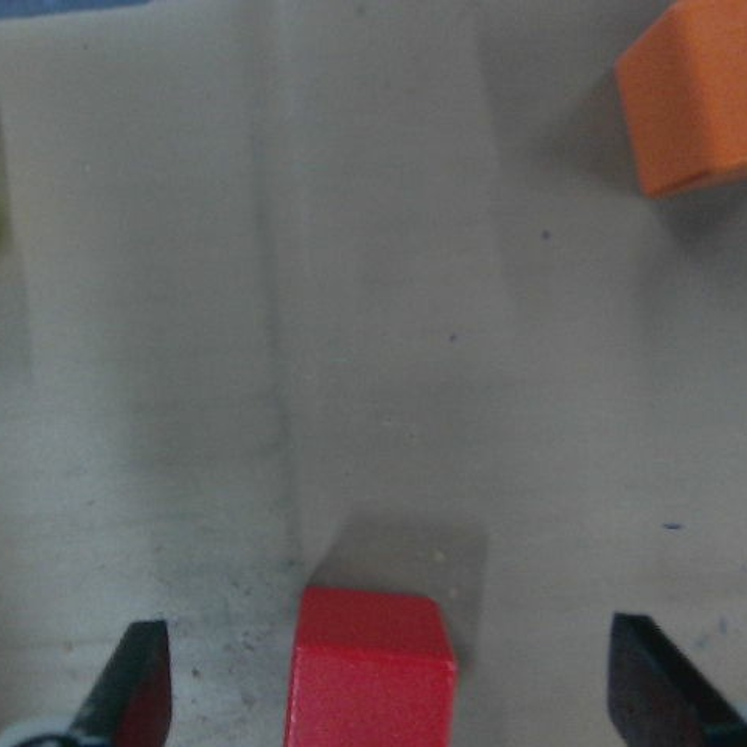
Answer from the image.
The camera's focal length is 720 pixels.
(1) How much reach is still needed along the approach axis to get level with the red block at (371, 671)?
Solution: 5.5 cm
